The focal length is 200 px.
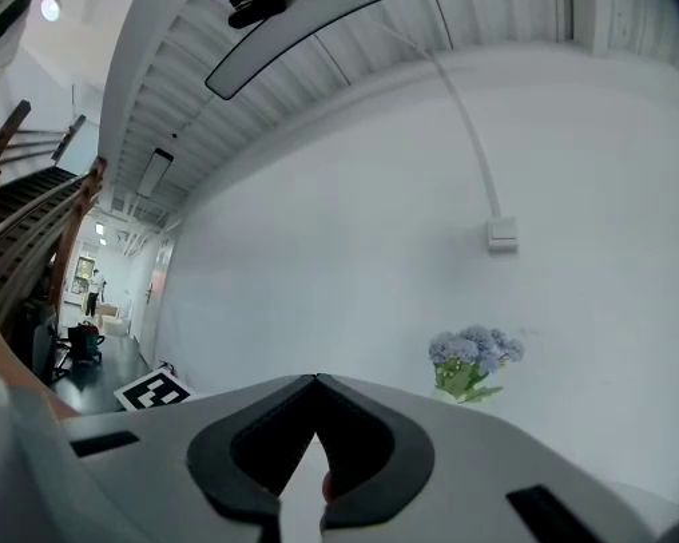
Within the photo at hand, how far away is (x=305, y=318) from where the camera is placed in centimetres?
78.1

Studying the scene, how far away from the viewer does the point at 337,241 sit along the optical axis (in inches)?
31.75

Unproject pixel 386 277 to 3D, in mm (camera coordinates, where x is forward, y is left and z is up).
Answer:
(669, -158, -20)

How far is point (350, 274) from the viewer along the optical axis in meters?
0.736

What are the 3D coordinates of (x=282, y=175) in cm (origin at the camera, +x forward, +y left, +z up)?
(114.7, 34.1, 59.4)

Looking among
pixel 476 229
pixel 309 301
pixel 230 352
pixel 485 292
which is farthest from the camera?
pixel 230 352

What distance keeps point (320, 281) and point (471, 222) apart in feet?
1.871

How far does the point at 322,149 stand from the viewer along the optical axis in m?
1.026

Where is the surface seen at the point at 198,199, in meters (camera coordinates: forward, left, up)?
(1.949, 1.621, 0.852)

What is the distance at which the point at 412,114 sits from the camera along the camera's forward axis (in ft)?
2.580

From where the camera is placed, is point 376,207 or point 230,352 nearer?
point 376,207

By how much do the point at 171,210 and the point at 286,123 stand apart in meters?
2.316

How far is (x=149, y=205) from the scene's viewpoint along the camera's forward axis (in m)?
2.366

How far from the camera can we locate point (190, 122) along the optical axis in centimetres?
130.4

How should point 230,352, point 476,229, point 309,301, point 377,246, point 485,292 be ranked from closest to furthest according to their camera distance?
point 485,292
point 476,229
point 377,246
point 309,301
point 230,352

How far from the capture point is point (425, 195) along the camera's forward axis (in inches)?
26.42

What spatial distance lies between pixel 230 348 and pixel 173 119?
207.0 cm

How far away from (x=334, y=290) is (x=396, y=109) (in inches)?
36.83

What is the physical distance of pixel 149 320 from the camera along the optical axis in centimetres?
192.3

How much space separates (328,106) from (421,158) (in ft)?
2.916

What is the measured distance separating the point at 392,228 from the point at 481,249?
29.9 centimetres

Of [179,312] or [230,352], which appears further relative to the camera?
[179,312]

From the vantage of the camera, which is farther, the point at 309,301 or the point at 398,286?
the point at 309,301
